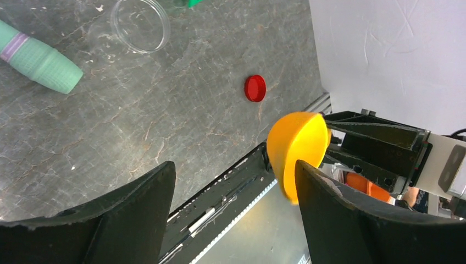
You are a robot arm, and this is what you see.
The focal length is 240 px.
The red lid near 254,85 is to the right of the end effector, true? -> yes
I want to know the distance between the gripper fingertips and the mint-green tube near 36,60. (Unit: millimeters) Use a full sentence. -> Measured from the fingertips, the mint-green tube near 36,60 is 264 millimeters away.
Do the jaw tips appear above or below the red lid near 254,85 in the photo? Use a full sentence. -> The jaw tips appear below the red lid near 254,85 in the photo.
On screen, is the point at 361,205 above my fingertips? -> No.
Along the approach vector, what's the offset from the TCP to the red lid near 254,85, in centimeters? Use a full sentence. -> Looking down the gripper's axis, the fingertips are behind the red lid near 254,85 by 36 centimeters.
